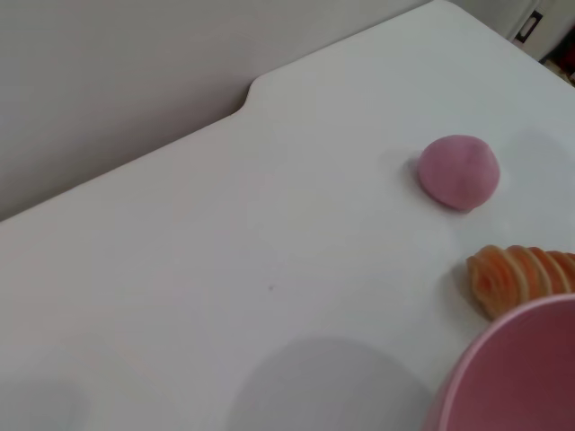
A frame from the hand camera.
> How wide is the small pink dome near (458, 168) from the gripper's point of view (cm)? Reply in plain English.
Something like 6.6 cm.
